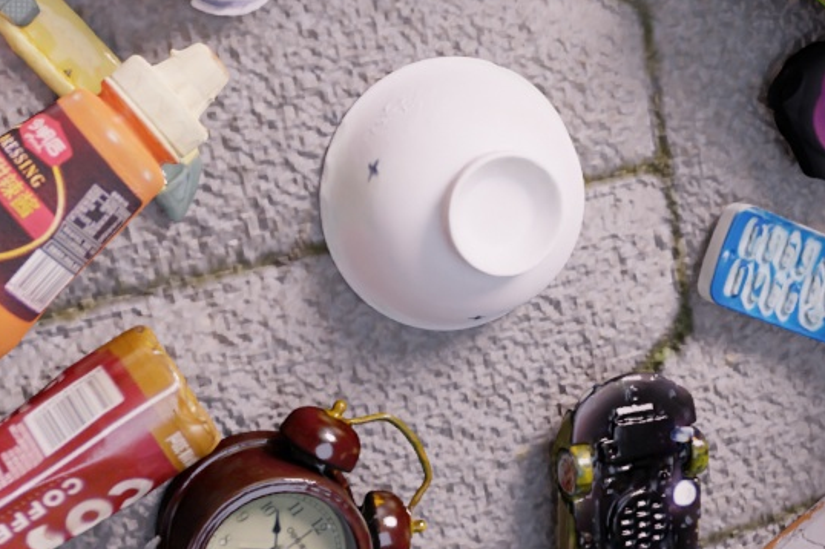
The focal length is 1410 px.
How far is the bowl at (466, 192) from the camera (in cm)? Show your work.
Opposite edges: (451, 56), (451, 331)
Physical size ≈ 11.2 cm
Size in the image = 331 − 56 = 275 px
Depth = focal length × physical size / size in the image = 1410 × 11.2 / 275 = 57.4 cm
